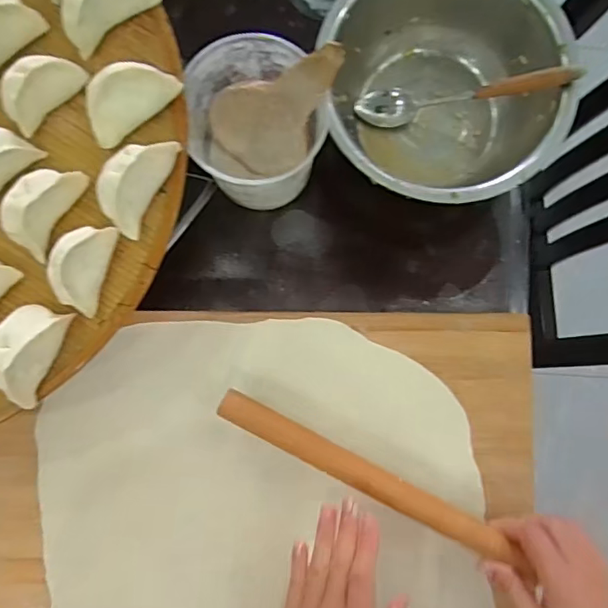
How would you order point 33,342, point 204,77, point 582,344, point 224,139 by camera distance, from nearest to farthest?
1. point 33,342
2. point 204,77
3. point 224,139
4. point 582,344

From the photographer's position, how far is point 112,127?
38.8 centimetres

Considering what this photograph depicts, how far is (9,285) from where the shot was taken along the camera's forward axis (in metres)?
0.374

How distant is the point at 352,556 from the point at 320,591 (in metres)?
0.036

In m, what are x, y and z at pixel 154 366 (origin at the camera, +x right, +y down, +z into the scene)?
(-0.131, 0.055, 0.474)

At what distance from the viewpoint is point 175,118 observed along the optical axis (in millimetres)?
403

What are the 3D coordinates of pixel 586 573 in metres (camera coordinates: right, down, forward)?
(0.212, 0.202, 0.385)

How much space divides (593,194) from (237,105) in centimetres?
41.0

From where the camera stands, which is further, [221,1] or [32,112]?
[221,1]

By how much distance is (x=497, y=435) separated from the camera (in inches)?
18.90

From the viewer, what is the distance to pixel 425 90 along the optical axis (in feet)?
1.759

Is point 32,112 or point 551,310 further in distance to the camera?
point 551,310

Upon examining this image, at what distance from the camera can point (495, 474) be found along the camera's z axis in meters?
0.474

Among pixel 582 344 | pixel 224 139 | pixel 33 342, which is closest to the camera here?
pixel 33 342

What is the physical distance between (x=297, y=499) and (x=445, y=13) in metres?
0.457

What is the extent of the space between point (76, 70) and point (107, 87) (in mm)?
33

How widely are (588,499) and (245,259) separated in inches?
52.58

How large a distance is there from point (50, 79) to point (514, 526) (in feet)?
1.560

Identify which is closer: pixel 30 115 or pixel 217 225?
pixel 30 115

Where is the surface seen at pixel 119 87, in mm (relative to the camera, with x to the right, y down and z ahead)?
(-125, -146, 381)

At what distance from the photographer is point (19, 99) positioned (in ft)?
1.235

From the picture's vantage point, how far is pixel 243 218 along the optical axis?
0.517 m

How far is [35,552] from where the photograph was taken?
46.6 centimetres
